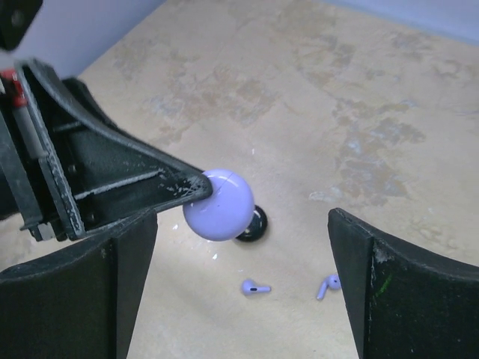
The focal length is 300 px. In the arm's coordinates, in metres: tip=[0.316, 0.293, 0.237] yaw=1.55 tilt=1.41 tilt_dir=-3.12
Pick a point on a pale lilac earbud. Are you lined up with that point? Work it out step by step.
Pale lilac earbud: pixel (331, 282)
Spot straight below the gripper: (284, 288)
Error right in the image ≈ 0.053 m
Error up in the image ≈ 0.003 m
Image right, in the arm's axes = (cos(yaw), sin(yaw)) = (cos(1.55), sin(1.55)) = (0.021, 1.000)
Image up, in the arm's axes = (-sin(yaw), cos(yaw)) = (-1.000, 0.021)
Move = error right × image right + error up × image up = 0.053 × (0.021, 1.000) + 0.003 × (-1.000, 0.021) = (-0.002, 0.053) m
Target = tip + move = (0.316, 0.293) + (-0.002, 0.053) = (0.314, 0.346) m
Distance to move = √((-0.002)² + 0.053²) = 0.053 m
Lined up (within 0.02 m)? 0.053 ≥ 0.02, so no
